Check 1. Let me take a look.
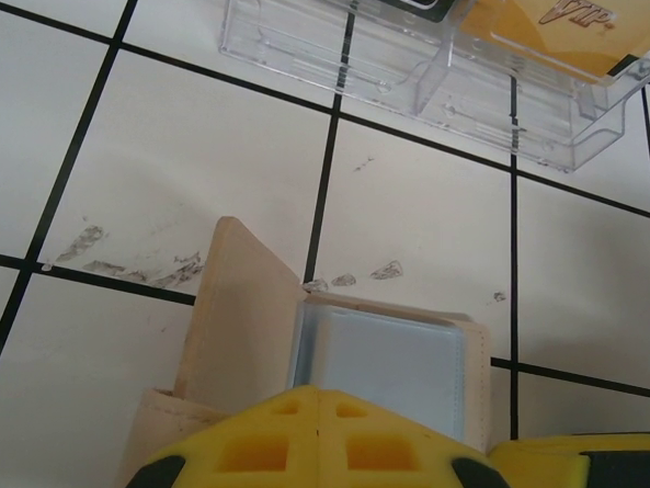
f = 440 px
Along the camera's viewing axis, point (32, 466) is 130 millimetres out.
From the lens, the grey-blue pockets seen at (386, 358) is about 160 millimetres away.
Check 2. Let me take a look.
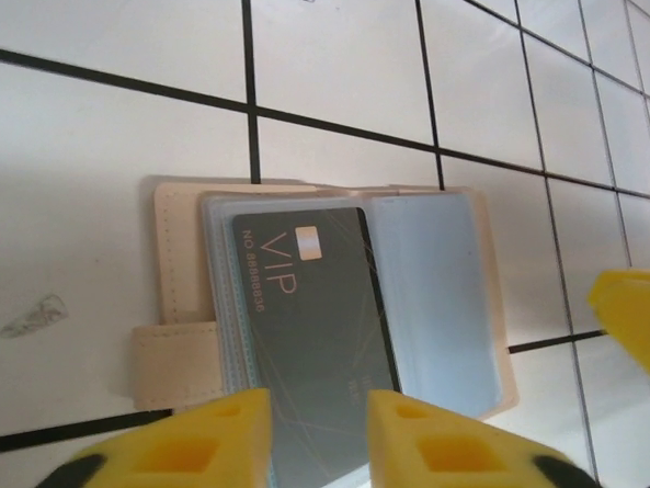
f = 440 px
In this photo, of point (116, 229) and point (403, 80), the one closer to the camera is point (116, 229).
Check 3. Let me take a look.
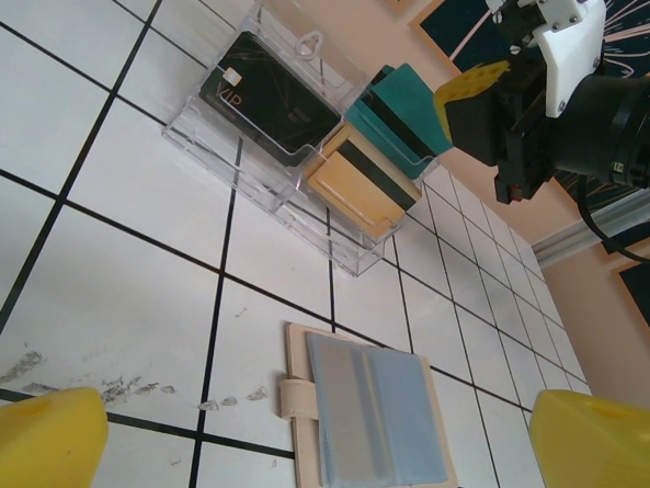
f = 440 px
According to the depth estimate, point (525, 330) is 628 millimetres from the camera.
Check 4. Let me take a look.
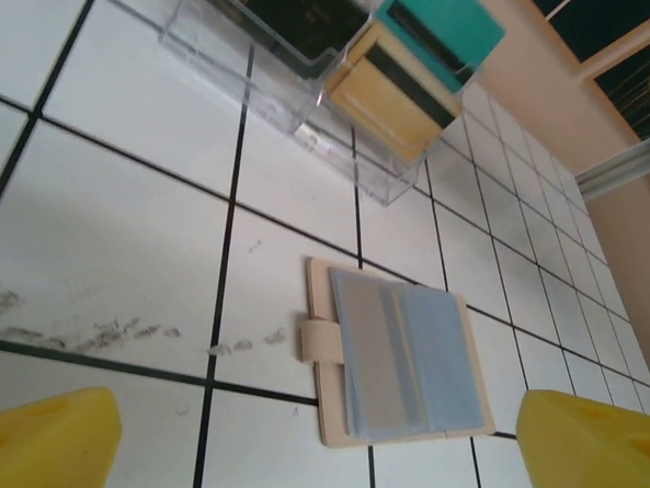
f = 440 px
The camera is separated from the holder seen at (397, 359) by 264 millimetres.
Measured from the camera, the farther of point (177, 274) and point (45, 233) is point (177, 274).
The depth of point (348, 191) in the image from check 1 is 194 millimetres.
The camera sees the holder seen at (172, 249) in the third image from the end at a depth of 129 millimetres.
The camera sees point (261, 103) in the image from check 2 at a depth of 159 millimetres.
